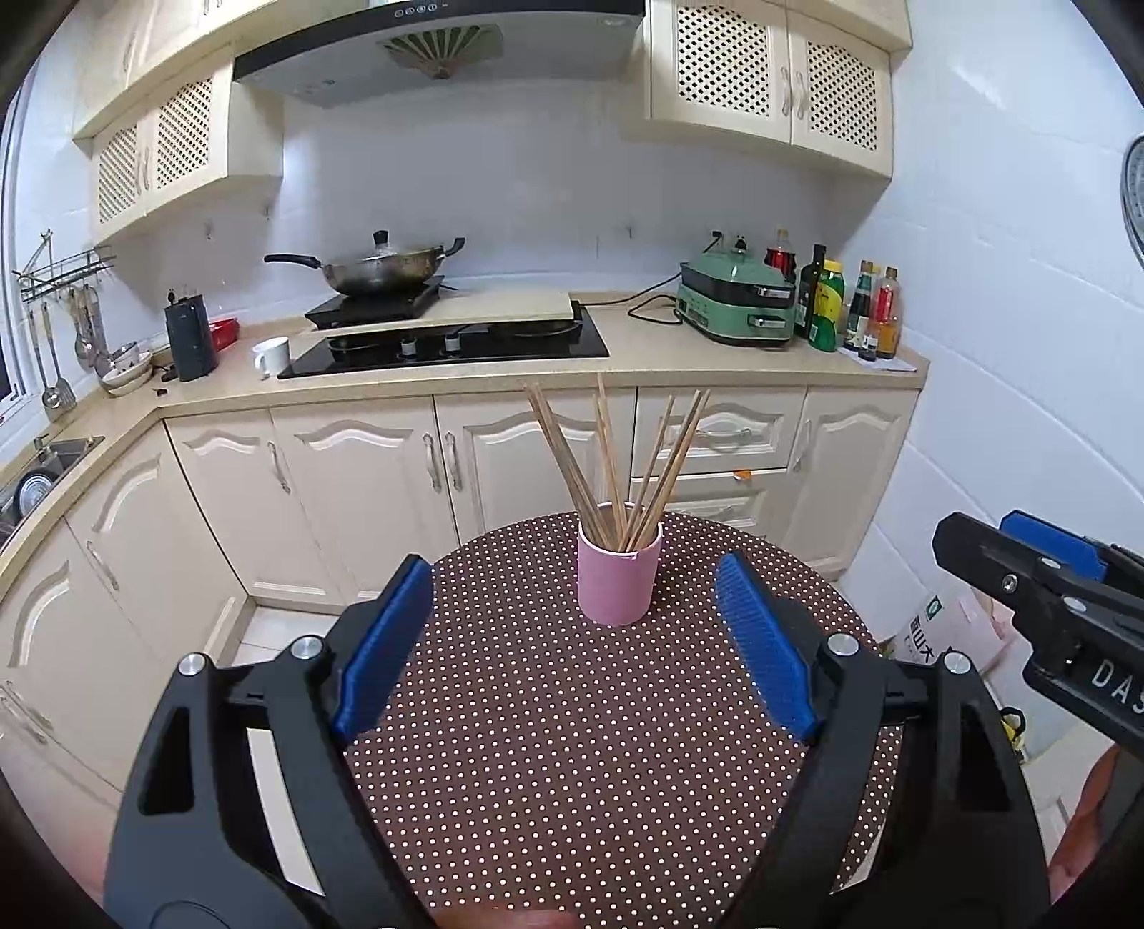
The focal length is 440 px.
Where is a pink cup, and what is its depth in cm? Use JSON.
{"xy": [619, 581], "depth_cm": 39.8}
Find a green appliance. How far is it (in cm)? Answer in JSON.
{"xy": [741, 304], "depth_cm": 92.5}
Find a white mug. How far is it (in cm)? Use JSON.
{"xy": [274, 356], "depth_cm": 83.6}
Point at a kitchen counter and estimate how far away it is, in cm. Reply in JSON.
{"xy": [644, 358], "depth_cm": 89.8}
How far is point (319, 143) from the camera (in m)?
0.962
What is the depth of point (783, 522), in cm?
109.5
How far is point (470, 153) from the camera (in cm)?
106.1
